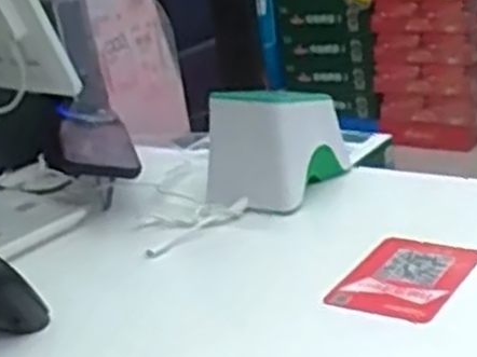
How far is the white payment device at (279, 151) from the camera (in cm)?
83.3
